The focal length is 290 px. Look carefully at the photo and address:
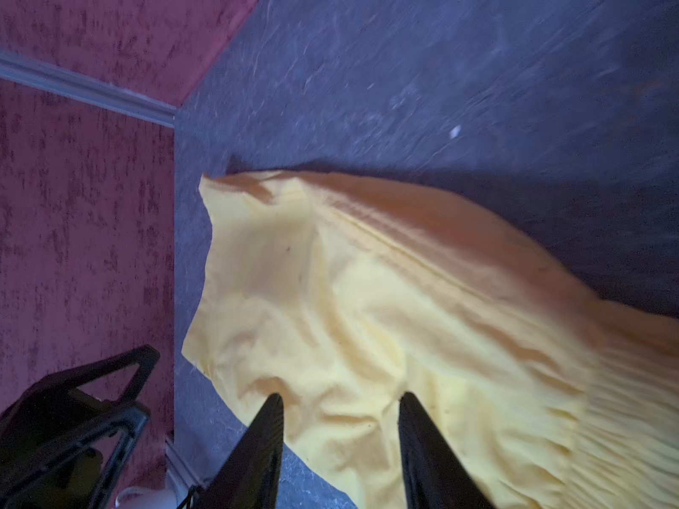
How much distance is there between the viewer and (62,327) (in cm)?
56.6

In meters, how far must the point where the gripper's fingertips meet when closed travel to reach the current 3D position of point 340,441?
0.193

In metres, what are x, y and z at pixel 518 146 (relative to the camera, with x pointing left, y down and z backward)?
(-0.113, -0.064, -0.179)

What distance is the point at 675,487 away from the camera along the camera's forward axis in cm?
9.7

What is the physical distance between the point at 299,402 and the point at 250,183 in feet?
0.824

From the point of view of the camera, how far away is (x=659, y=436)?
96mm

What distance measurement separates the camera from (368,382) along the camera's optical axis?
0.245m

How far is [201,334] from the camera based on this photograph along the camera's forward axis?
471mm

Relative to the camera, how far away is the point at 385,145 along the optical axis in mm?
251

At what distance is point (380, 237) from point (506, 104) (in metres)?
0.115

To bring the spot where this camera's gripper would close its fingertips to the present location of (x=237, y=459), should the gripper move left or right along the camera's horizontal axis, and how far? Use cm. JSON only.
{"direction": "left", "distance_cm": 2.3}

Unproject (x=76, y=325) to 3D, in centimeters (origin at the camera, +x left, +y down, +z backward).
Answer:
(53.7, 13.4, -58.1)

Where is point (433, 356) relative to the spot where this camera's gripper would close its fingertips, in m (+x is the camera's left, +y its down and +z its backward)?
(-0.053, 0.003, -0.061)

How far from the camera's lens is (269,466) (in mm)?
82

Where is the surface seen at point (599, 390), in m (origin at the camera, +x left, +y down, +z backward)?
(-0.094, 0.046, -0.105)

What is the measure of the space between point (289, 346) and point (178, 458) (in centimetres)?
50.2

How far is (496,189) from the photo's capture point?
0.616ft

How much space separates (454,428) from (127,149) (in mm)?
815

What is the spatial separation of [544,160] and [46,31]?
2.522 feet

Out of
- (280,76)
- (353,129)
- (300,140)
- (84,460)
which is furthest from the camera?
(280,76)

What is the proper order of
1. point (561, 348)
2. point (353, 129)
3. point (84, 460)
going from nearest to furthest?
point (561, 348), point (84, 460), point (353, 129)

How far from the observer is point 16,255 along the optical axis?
526 millimetres

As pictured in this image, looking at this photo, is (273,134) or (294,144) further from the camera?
(273,134)

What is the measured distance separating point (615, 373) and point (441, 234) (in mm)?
87

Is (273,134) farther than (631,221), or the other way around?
(273,134)

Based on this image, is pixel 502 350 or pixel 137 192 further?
pixel 137 192

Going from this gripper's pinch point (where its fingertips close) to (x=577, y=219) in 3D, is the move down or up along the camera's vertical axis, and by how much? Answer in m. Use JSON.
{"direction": "up", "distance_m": 0.066}
